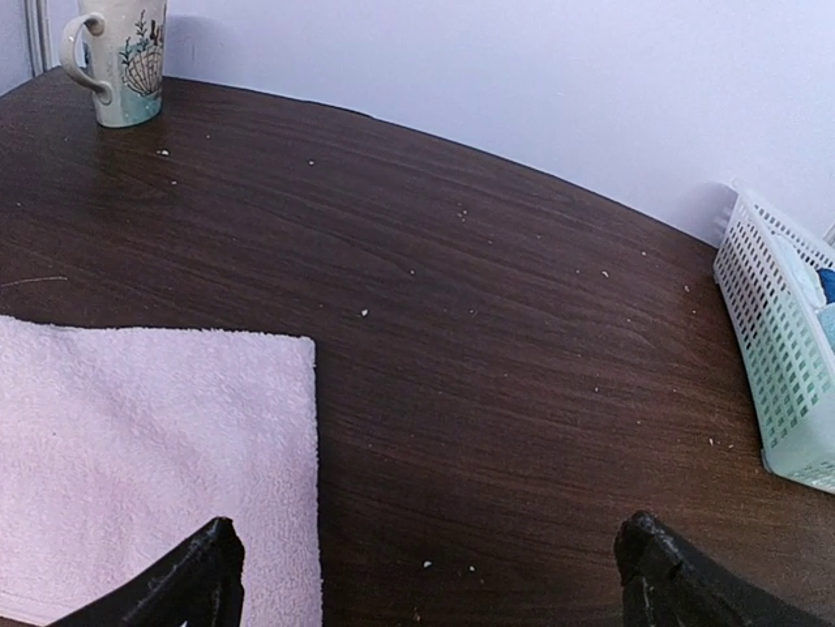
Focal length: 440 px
**Question:** Suppose the white basket at (787, 352) gets flicked horizontally so it leaves the picture as soon as possible. Does it go left or right?
**Answer:** Right.

**Question:** Should a centred tool travel towards or away from the left side of the frame to grab the towel at (140, 434)?
**Answer:** Towards.

**Question:** Trimming one side off the image so that the part of the towel at (140, 434) is cut out, which side goes, the right or left?
**Answer:** Left.

**Question:** If the gripper moves left in the camera's view, relative to the mug is it heading away from it or toward it?
**Answer:** Toward it.

